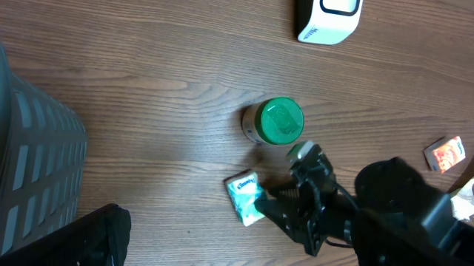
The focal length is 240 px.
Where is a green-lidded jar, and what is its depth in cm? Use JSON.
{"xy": [274, 117], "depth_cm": 32.1}
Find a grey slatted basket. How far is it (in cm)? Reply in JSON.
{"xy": [43, 136], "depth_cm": 17.4}
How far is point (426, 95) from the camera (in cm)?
51.3
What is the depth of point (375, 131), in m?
0.475
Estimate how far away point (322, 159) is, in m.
0.303
